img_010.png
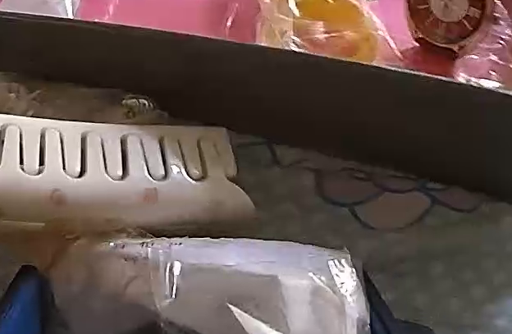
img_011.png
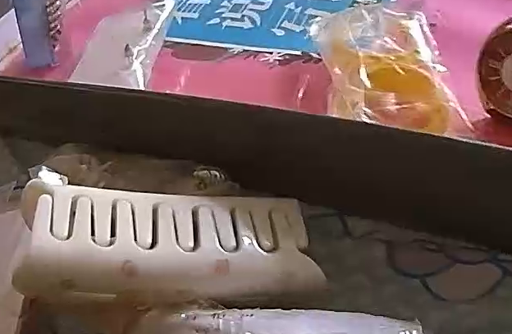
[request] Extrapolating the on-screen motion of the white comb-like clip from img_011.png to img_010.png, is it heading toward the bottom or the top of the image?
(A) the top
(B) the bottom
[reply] (A) the top
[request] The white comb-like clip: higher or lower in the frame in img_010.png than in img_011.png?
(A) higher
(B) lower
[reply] (A) higher
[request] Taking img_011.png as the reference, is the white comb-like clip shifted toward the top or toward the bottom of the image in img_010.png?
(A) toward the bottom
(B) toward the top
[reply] (B) toward the top
